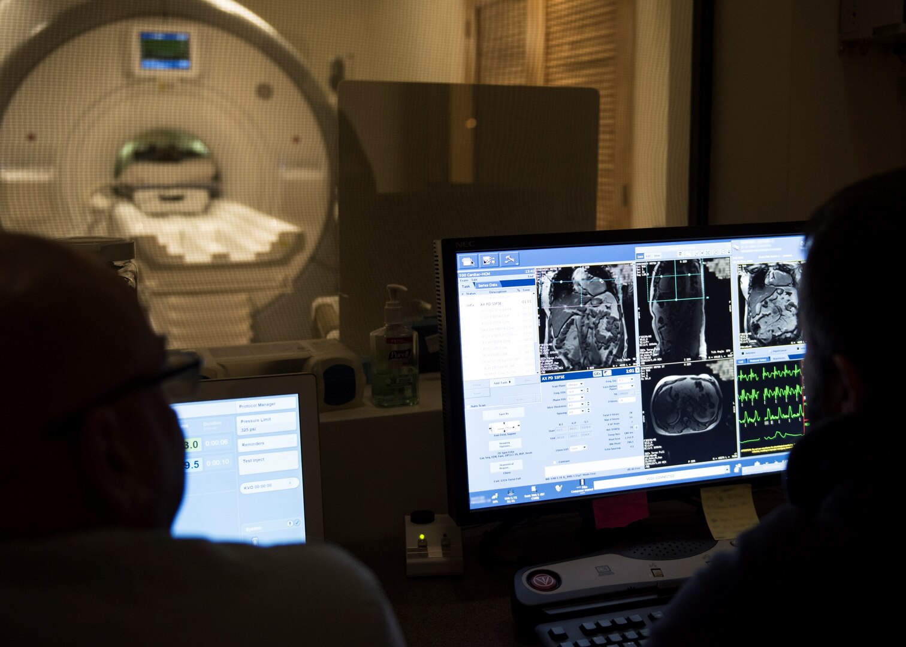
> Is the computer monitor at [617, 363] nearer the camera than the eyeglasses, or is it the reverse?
the eyeglasses
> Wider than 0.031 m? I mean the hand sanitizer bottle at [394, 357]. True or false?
true
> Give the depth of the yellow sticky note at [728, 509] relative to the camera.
around 1.61 m
